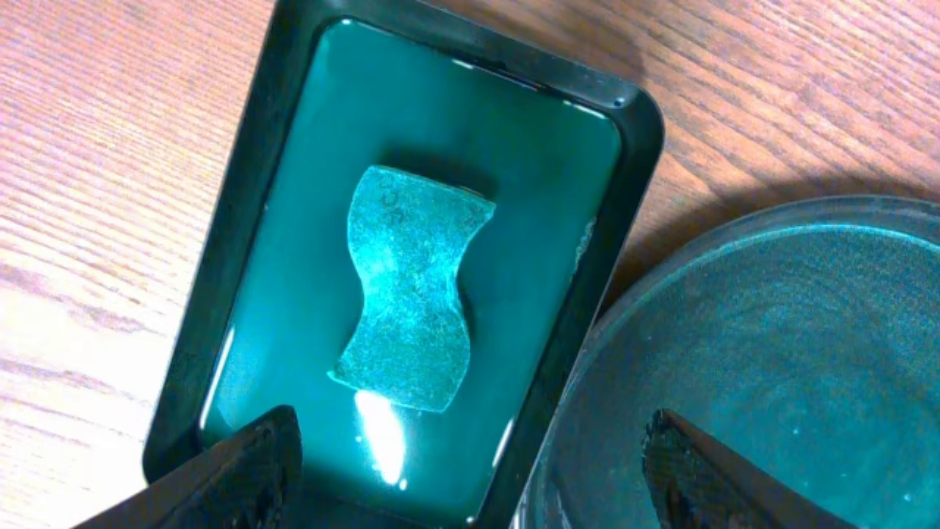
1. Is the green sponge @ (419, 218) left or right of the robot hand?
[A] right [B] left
[B]
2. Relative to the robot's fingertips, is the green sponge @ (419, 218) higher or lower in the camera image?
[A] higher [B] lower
[A]
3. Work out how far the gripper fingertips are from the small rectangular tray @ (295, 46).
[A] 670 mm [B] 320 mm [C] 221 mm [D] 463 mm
[C]
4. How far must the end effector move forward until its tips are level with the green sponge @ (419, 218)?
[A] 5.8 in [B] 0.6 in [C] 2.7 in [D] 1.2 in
[A]
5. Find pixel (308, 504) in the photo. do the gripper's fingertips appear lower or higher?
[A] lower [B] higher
[B]
